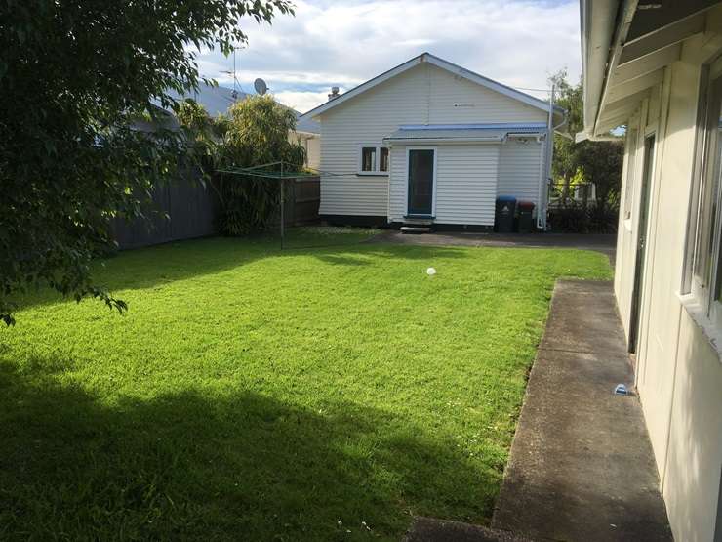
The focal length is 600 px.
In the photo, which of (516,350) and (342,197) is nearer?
(516,350)

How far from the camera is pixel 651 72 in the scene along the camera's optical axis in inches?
173

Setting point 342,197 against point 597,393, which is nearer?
point 597,393

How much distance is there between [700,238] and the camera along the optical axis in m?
3.04

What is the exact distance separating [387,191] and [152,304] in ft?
42.6

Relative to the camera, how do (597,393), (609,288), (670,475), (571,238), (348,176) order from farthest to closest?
1. (348,176)
2. (571,238)
3. (609,288)
4. (597,393)
5. (670,475)

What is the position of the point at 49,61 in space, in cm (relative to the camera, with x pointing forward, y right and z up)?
(275, -144, 97)

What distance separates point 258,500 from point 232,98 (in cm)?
2633

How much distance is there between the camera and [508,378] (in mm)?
5324

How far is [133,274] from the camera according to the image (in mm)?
9797

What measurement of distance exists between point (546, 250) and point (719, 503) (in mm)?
12337

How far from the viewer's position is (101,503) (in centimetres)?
324

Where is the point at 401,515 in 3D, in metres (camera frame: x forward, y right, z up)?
(3.23, 0.22, -1.32)

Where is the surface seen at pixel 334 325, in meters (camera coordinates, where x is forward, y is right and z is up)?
(6.93, -0.31, -0.63)

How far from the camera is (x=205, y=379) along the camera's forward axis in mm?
5082

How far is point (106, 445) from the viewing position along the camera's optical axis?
387 cm

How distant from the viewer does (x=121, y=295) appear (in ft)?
26.8

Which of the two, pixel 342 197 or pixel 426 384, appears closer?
pixel 426 384

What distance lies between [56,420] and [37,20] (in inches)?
111

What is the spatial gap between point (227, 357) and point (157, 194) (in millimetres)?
9201

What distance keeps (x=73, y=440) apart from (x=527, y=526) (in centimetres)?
287

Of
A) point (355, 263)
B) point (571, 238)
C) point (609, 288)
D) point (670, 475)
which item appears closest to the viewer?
point (670, 475)

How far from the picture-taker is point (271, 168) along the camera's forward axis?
627 inches
